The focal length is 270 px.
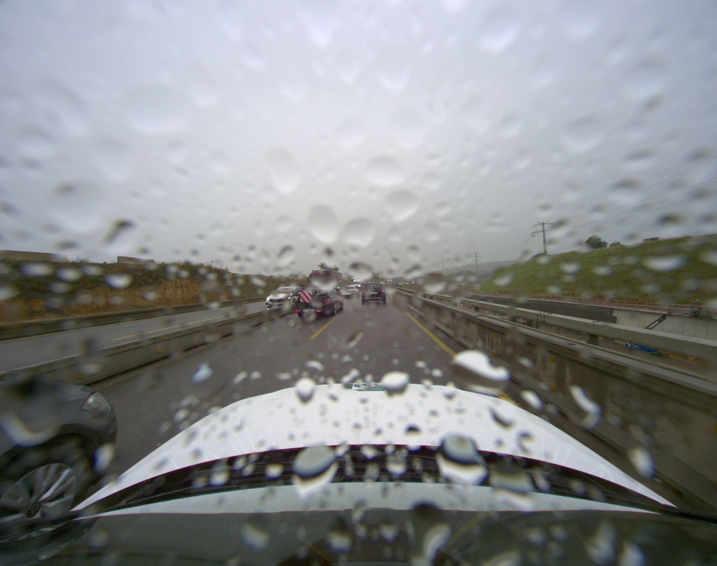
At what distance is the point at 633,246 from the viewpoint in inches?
2646

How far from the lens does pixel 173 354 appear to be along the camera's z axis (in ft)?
19.3

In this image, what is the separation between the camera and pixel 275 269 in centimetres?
1094

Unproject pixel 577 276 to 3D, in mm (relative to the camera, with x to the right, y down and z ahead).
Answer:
(54750, -1163, 68643)

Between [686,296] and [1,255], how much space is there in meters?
72.6

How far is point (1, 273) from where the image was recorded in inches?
665

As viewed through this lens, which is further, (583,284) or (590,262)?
(590,262)

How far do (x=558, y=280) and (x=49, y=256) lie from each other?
96.5 m

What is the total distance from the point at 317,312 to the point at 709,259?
61552 millimetres

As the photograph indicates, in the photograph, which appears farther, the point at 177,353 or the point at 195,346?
the point at 195,346

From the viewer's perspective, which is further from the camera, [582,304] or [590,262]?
[590,262]

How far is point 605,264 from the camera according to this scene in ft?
207

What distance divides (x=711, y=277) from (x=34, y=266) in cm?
7366

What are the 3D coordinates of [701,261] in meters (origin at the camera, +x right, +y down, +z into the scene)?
(52.03, -3.03, 41.36)

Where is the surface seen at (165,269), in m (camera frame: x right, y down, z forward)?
(-19.69, -1.22, 26.65)

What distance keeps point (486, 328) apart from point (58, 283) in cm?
2737

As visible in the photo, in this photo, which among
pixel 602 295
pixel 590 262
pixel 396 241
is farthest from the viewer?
pixel 590 262

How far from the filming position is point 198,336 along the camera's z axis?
7.05m

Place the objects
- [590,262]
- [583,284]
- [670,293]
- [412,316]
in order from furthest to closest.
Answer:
[590,262], [583,284], [670,293], [412,316]

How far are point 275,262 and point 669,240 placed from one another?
3274 inches

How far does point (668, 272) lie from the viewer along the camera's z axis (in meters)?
44.4

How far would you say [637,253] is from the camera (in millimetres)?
57500

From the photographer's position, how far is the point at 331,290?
11290mm
